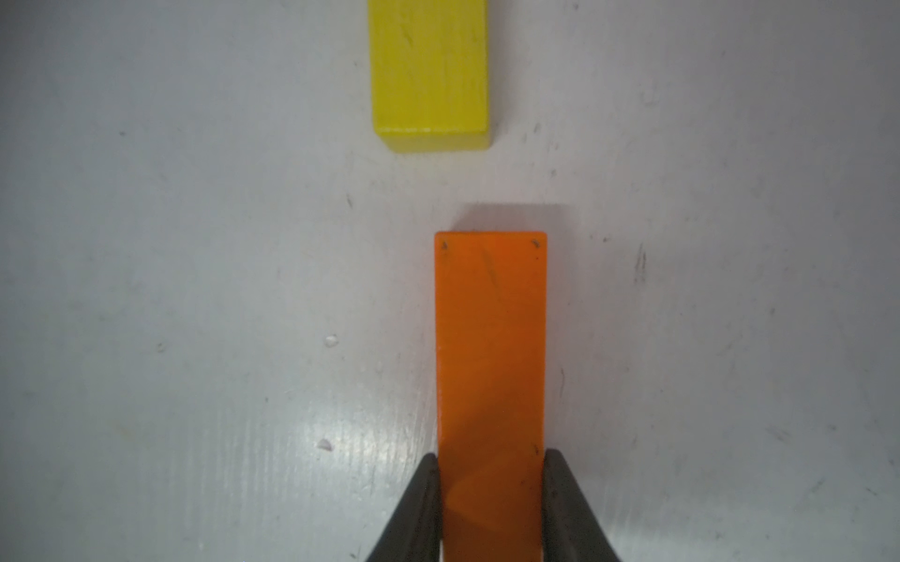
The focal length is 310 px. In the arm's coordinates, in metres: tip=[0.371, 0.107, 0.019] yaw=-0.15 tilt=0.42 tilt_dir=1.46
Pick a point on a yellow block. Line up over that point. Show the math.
Yellow block: pixel (430, 73)
Spot straight below the gripper: (481, 471)
Error right in the picture ≈ -0.013 m
Error up in the picture ≈ 0.098 m
Picture right, in the arm's axes = (cos(yaw), sin(yaw)) = (cos(-0.15), sin(-0.15)) = (0.989, -0.149)
Picture up, in the arm's axes = (-sin(yaw), cos(yaw)) = (0.149, 0.989)
Move = error right × picture right + error up × picture up = -0.013 × (0.989, -0.149) + 0.098 × (0.149, 0.989) = (0.002, 0.099) m
New position = tip + move = (0.371, 0.107) + (0.002, 0.099) = (0.373, 0.206) m
Distance to move = √(0.002² + 0.099²) = 0.099 m
Lined up before the move (within 0.02 m)? 0.099 ≥ 0.02, so no
